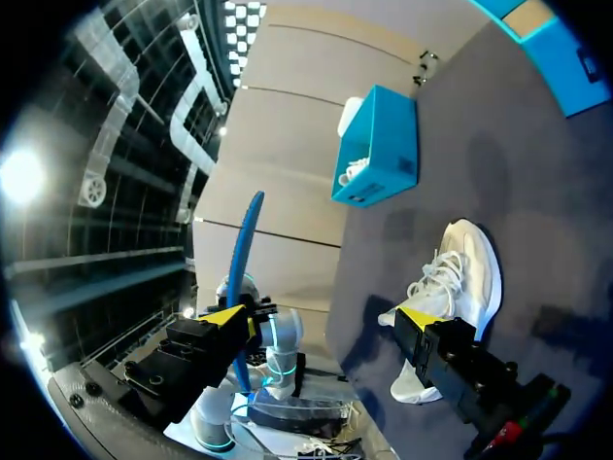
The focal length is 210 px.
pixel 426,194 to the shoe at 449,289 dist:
28.3 cm
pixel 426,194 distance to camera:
40.8 cm
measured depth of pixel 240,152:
183.1 cm
